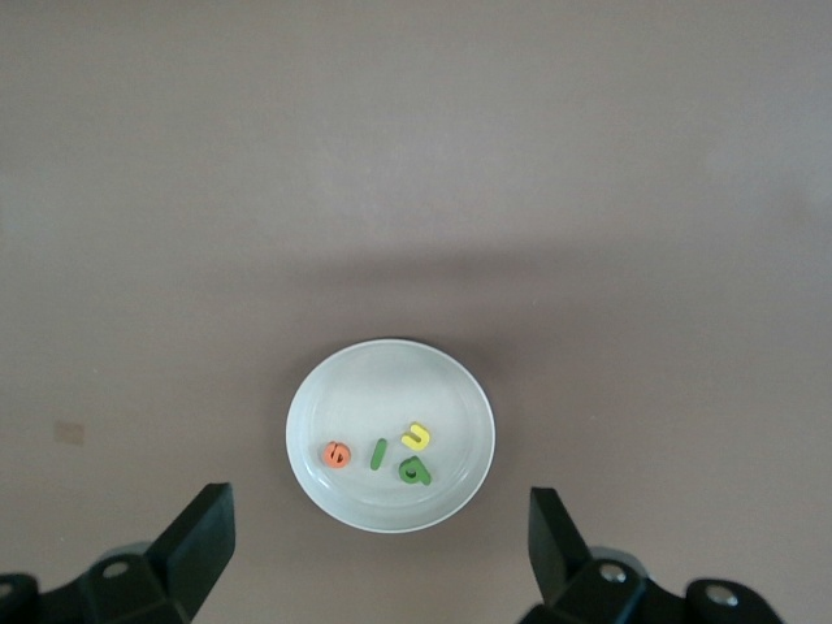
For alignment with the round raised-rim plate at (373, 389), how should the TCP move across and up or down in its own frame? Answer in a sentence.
In the tool frame, pointing the fingers straight at the round raised-rim plate at (373, 389) calls for a shift of 3.0 centimetres to the left and 5.1 centimetres down.
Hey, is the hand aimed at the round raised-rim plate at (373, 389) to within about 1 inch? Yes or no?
No.
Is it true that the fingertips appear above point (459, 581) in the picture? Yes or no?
Yes.
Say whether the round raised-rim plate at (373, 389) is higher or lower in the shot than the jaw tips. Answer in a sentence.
The round raised-rim plate at (373, 389) is higher in the shot.
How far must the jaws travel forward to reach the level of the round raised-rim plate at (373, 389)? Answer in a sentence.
Measured along the approach axis, the fingertips are short of the round raised-rim plate at (373, 389) by 32.3 centimetres.
